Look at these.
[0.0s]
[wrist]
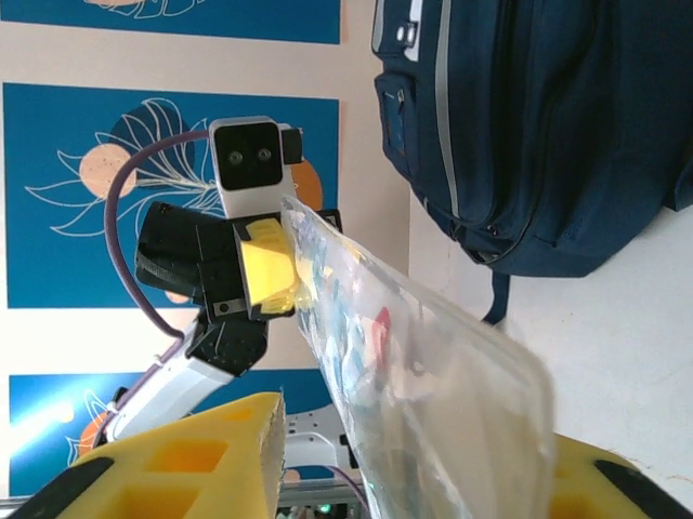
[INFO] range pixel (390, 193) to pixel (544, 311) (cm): 52.6
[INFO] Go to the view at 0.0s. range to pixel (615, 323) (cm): 28.9
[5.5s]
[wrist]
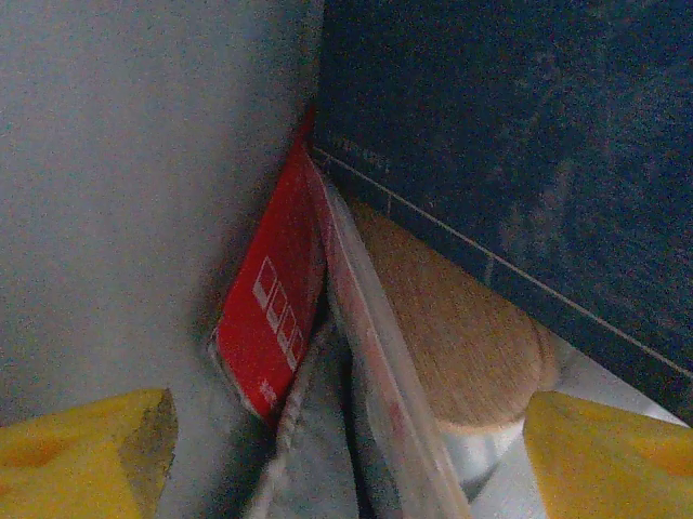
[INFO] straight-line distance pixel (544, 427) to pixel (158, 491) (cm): 8.0
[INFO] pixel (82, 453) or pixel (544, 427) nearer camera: pixel (82, 453)
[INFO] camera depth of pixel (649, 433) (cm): 7.1
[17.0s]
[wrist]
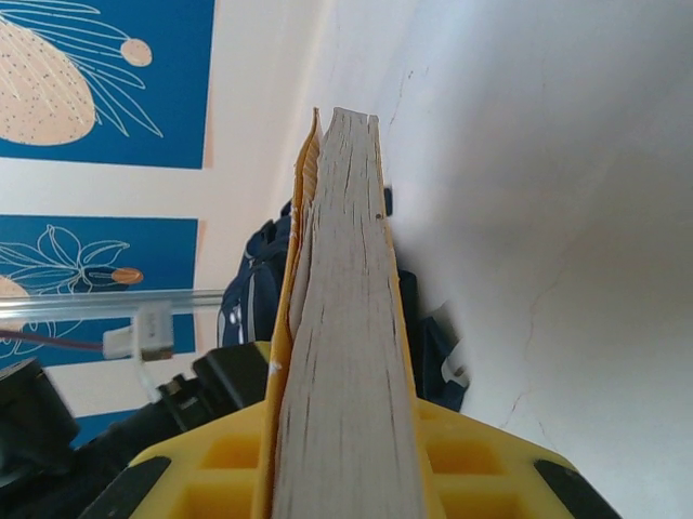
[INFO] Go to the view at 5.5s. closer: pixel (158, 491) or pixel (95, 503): pixel (95, 503)
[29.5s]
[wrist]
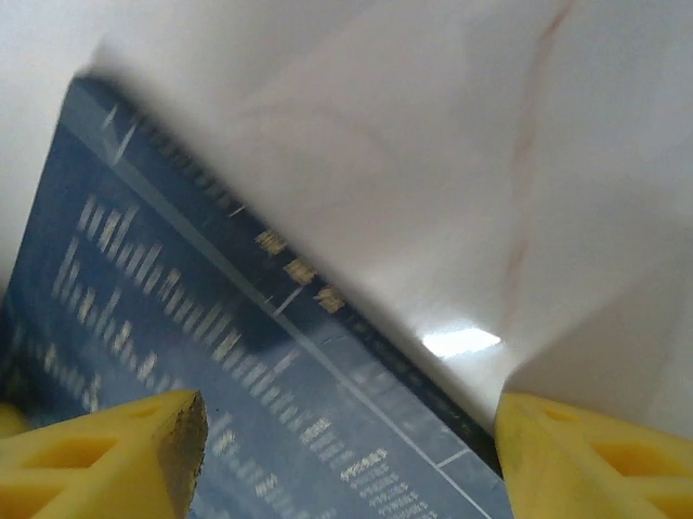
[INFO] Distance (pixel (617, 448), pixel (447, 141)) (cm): 5.9
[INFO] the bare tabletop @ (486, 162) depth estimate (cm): 7.4
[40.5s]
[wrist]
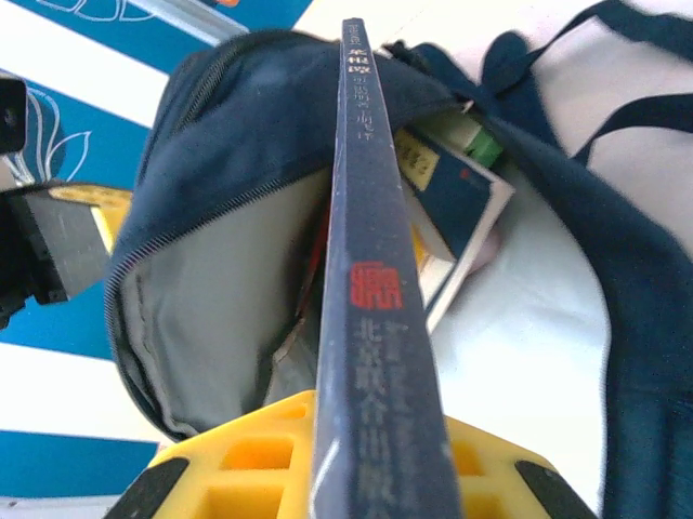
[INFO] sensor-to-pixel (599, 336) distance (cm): 27.0
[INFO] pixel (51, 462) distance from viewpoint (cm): 66.5
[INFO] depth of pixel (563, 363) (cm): 28.9
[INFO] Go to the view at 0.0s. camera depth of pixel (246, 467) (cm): 6.3
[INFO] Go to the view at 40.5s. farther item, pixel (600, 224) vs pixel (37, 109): pixel (37, 109)
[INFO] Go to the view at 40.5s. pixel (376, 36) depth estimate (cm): 75.5
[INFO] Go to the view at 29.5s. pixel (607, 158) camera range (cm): 6.7
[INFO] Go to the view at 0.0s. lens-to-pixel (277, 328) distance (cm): 84.5
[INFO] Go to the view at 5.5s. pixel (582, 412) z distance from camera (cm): 7.9
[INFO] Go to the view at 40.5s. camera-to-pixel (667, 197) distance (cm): 26.6
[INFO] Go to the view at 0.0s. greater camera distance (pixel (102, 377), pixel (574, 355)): pixel (102, 377)
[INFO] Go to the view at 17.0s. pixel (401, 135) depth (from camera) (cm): 35.2
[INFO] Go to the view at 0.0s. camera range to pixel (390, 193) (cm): 85.9
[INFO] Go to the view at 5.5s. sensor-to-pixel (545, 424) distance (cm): 8.5
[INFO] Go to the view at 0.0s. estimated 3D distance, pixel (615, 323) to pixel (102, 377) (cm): 85.1
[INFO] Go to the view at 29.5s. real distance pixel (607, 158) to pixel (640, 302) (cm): 2.6
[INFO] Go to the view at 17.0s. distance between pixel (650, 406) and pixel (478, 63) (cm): 20.8
